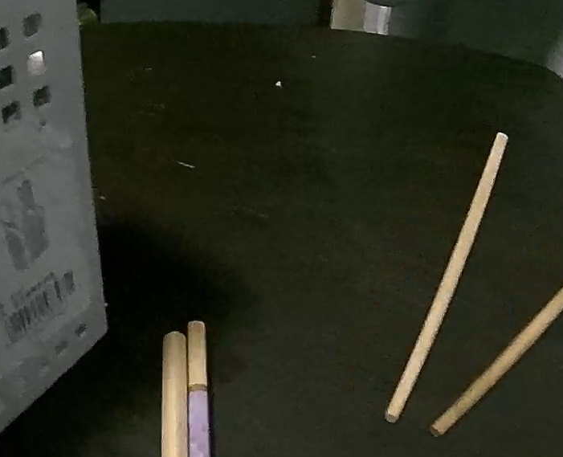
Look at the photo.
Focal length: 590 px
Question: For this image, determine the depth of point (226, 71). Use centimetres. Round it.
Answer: About 40 cm.

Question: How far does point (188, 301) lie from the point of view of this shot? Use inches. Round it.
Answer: 9 in or so.

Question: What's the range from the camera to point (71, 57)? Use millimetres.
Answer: I'd say 140 mm.

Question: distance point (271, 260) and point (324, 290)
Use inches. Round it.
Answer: Roughly 1 in.

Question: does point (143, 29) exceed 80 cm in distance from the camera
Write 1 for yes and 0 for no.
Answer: 0

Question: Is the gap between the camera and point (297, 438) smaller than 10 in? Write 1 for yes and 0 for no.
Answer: 1

